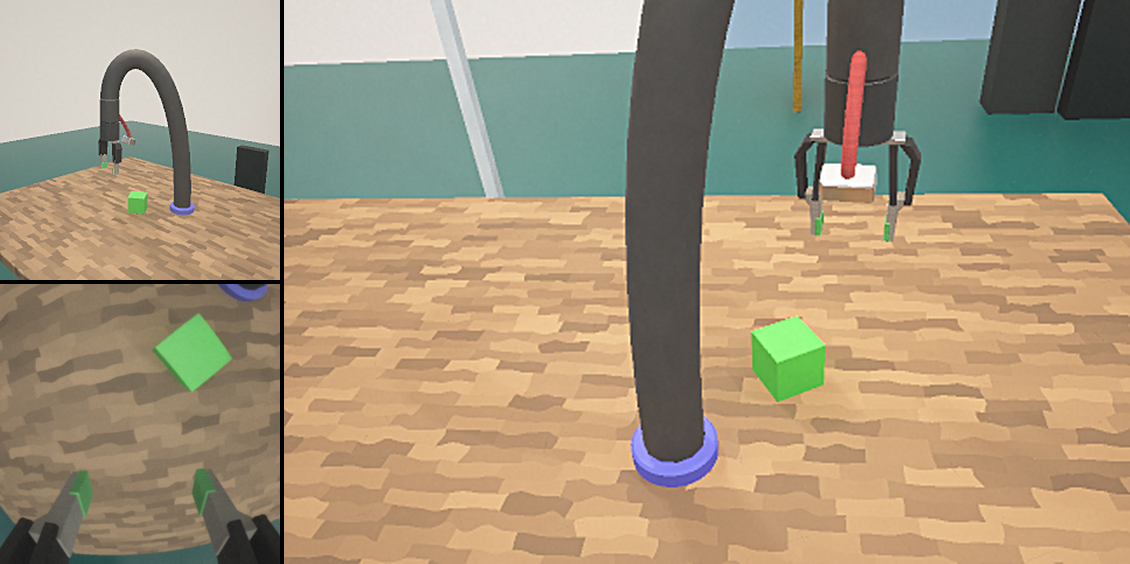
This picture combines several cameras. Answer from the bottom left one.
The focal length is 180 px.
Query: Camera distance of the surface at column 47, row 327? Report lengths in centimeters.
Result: Estimated at 20.5 centimeters.
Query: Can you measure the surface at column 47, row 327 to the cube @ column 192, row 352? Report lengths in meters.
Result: Just about 0.205 meters.
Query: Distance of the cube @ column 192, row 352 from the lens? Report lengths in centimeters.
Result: 16.4 centimeters or so.
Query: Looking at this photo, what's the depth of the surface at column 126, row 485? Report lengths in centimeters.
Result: I'd estimate 30.1 centimeters.
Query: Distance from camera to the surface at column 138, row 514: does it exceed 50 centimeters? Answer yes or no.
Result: No.
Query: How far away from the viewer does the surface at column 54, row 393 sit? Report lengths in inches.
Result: About 9.5 inches from the camera.
